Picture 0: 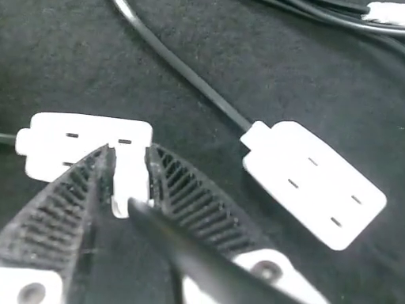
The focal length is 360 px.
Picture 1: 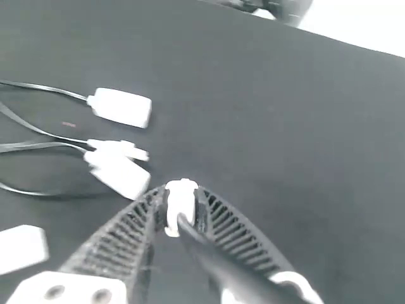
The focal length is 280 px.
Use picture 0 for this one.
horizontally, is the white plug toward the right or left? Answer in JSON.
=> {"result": "right"}
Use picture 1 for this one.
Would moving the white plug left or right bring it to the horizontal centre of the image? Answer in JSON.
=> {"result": "right"}
